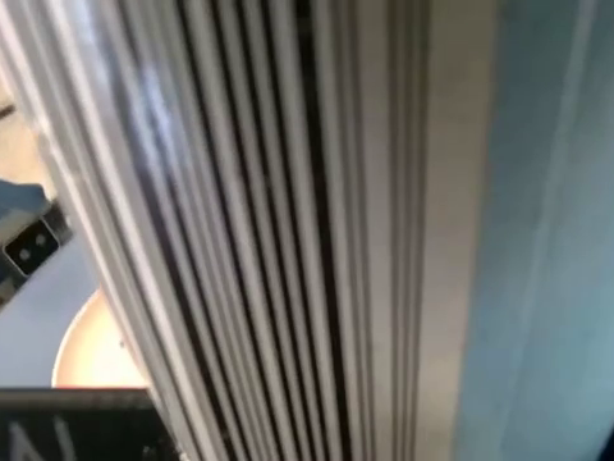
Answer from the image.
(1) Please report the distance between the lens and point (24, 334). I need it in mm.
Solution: 338 mm
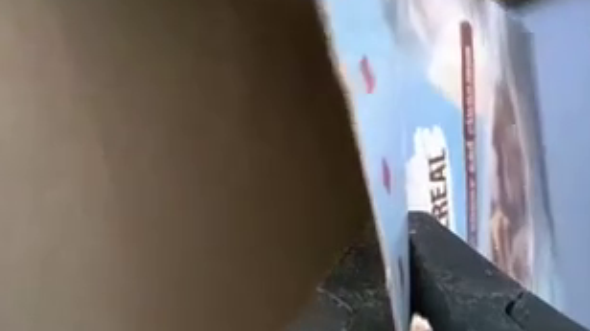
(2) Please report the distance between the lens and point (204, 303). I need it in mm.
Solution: 156 mm
